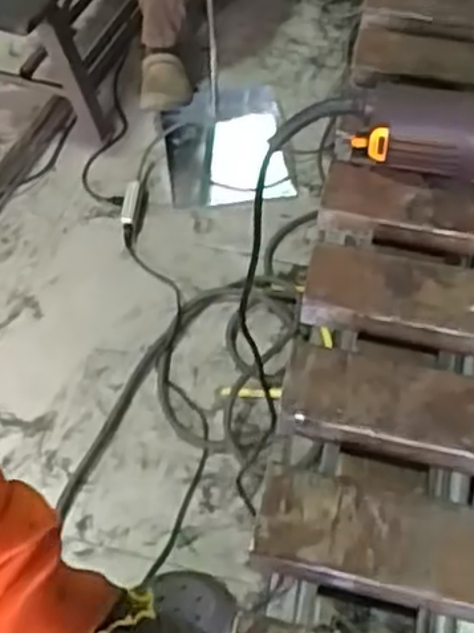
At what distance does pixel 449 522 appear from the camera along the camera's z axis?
433 mm

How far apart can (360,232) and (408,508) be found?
19.3 cm

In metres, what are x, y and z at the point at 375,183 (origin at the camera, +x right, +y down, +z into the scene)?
(0.093, -0.091, 0.558)

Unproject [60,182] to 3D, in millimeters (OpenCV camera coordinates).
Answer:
(-373, -286, 1719)

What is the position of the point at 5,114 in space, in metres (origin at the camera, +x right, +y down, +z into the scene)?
(-0.518, -0.455, 1.806)

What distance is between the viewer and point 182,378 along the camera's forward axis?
57.44 inches

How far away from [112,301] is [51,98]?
0.52 meters

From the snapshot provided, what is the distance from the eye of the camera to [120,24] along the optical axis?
1946 millimetres

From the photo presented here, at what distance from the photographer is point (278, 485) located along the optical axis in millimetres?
443

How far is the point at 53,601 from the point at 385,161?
14.05 inches

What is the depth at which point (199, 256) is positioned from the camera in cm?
162.6

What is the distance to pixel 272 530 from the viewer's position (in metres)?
0.43

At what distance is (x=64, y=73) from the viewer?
1.72 metres

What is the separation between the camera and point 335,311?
1.670 feet

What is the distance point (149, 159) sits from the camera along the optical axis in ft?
5.84
